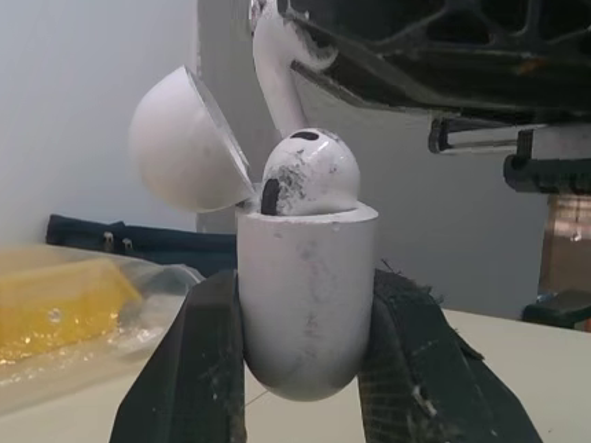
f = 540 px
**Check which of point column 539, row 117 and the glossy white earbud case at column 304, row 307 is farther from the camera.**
Point column 539, row 117

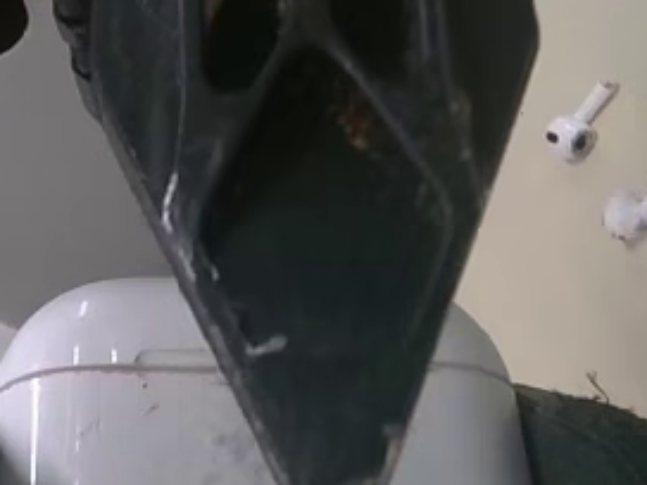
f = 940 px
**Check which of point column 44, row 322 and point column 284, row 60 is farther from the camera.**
Point column 44, row 322

